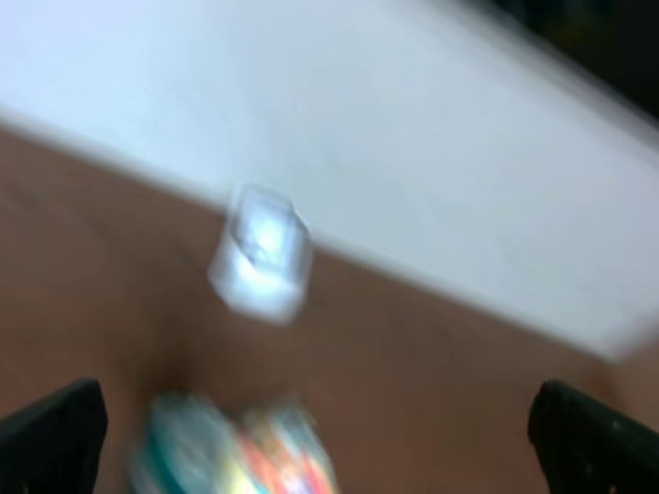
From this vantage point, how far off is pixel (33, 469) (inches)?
2.8
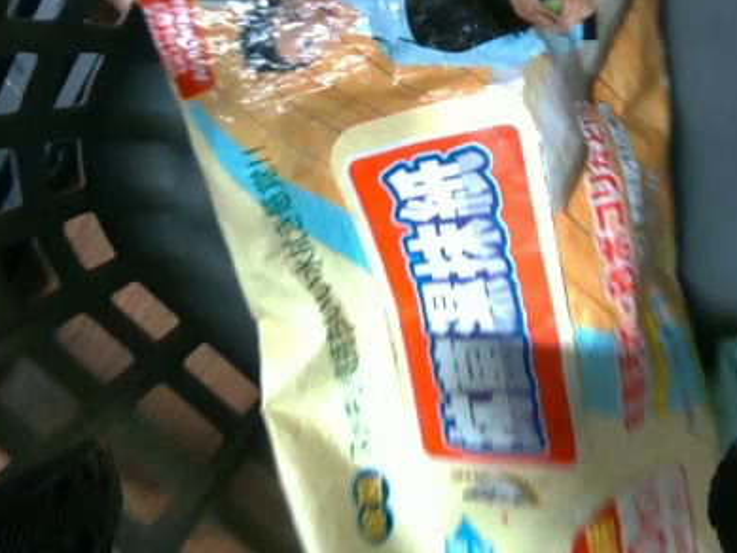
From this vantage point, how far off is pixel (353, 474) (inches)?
6.9
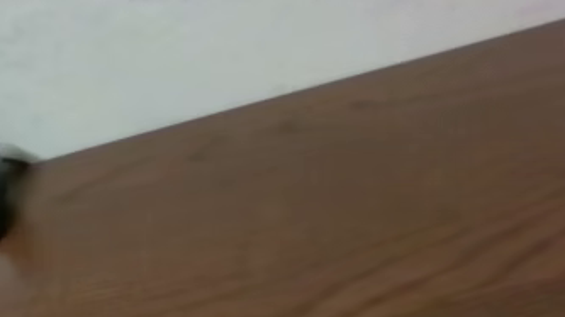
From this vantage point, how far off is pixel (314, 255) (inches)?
14.6
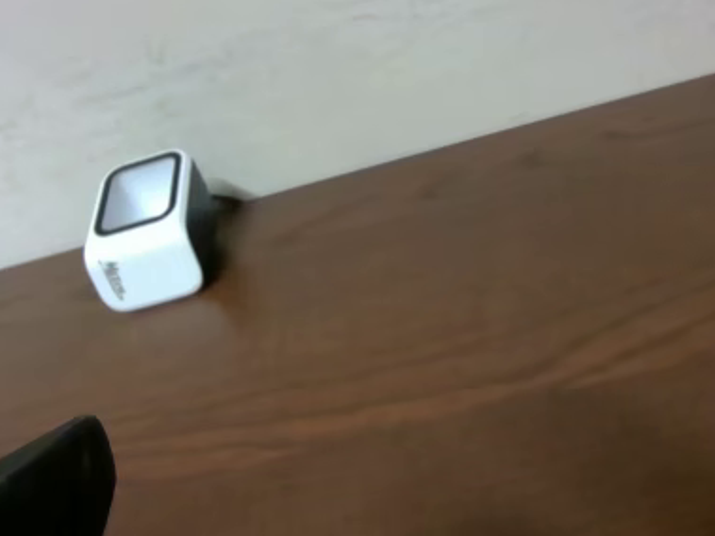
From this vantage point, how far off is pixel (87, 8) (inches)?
21.4
